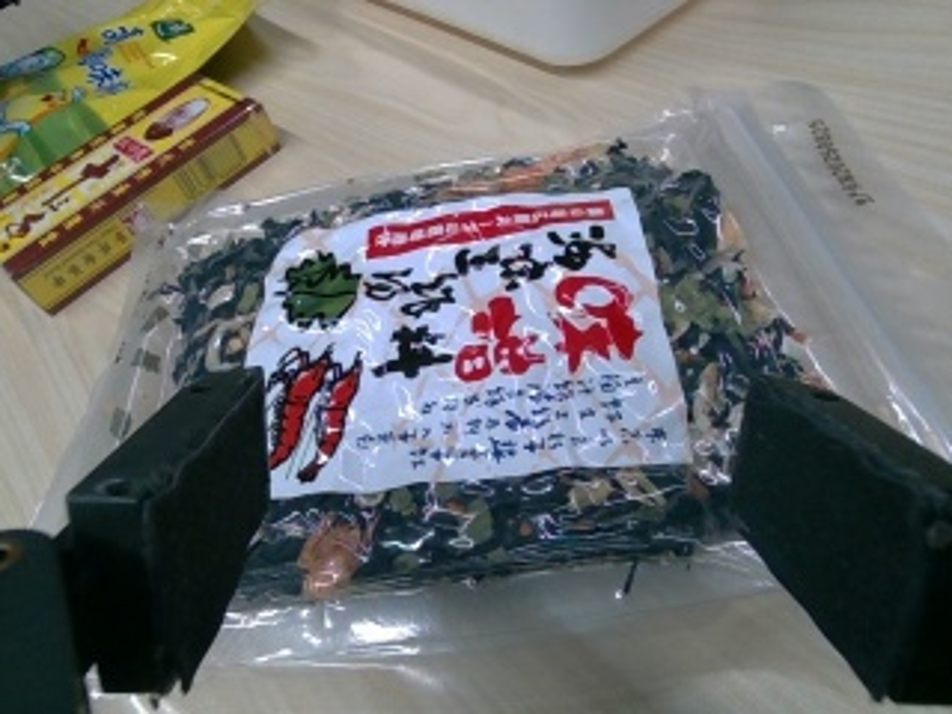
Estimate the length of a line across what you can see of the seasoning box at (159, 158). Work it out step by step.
Physical size ~ 11.8 cm
Edge pixels: (6, 271), (246, 95)
Size in the image = sqrt((246 - 6)**2 + (271 - 95)**2) = 298 px
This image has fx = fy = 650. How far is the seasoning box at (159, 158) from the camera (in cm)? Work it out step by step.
Depth = focal length * physical size / size in the image = 650 * 11.8 / 298 = 25.7 cm
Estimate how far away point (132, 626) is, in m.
0.065
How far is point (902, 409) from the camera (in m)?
0.152
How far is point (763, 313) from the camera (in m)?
0.170
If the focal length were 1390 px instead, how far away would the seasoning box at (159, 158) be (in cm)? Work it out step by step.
Depth = focal length * physical size / size in the image = 1390 * 11.8 / 298 = 55.0 cm
